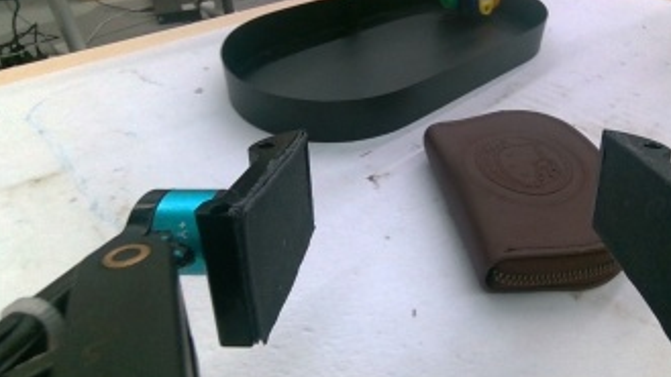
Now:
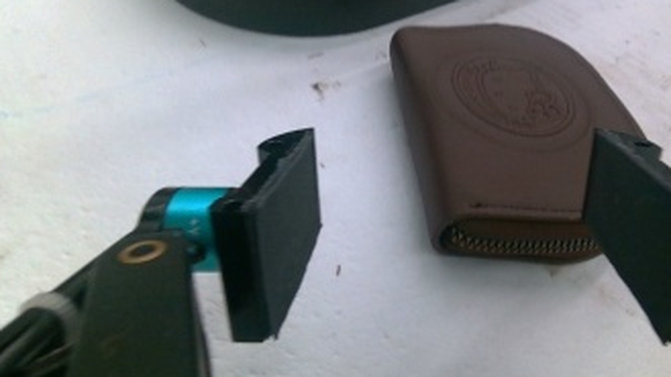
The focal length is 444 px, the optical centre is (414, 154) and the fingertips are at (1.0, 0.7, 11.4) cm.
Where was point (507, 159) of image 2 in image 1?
[526, 214]
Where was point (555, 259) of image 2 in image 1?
[577, 286]
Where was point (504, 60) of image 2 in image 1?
[513, 138]
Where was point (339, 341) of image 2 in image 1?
[424, 363]
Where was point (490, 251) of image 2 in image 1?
[525, 284]
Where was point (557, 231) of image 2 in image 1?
[575, 261]
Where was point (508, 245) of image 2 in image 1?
[538, 277]
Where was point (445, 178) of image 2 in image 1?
[483, 234]
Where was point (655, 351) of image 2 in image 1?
[670, 353]
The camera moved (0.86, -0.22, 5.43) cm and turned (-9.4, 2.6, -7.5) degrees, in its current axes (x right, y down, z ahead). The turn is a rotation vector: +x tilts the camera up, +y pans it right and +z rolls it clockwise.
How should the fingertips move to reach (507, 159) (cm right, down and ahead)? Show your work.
In image 1: (526, 214)
Lens distortion: small
With the camera's turn undone = (526, 214) rotated by (9.4, -2.6, 7.5) degrees = (500, 153)
Parallax in x = 500 - 507 = -7 px, too small to triangulate
Depth ≈ 14.7 cm
Right of the camera = (x - centre x) · depth / focal length = (507 - 414) · 14.7 / 444 = 3.1 cm
Down from the camera = (y - centre y) · depth / focal length = (159 - 154) · 14.7 / 444 = 0.2 cm
Offset = (right, down, depth) - fingertips = (3.1, 0.2, 14.7) - (1.0, 0.7, 11.4) = (2.1, -0.5, 3.3) cm
Between the fingers? no
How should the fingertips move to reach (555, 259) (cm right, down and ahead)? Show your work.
In image 1: (577, 286)
Lens distortion: small
With the camera's turn undone = (577, 286) rotated by (9.4, -2.6, 7.5) degrees = (536, 226)
Parallax in y = 226 - 259 = -33 px
Pixels from centre = 226 - 154 = 72 px
Depth = (focal length · move down - pixels from centre · move ahead) / parallax = (444 · (-0.22) - 72 · 5.43) / (-33) = (-97.68 - 390.96) / (-33) = -488.64 / (-33) = 14.8 cm
Right of the camera = (x - centre x) · depth / focal length = (555 - 414) · 14.8 / 444 = 4.7 cm
Down from the camera = (y - centre y) · depth / focal length = (259 - 154) · 14.8 / 444 = 3.5 cm
Offset = (right, down, depth) - fingertips = (4.7, 3.5, 14.8) - (1.0, 0.7, 11.4) = (3.7, 2.8, 3.4) cm
Between the fingers? no
